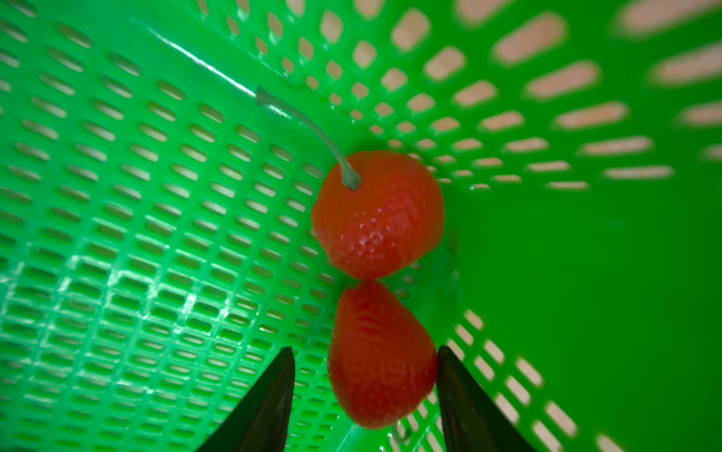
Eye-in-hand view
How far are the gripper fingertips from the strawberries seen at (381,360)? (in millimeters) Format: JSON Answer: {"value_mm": 9}
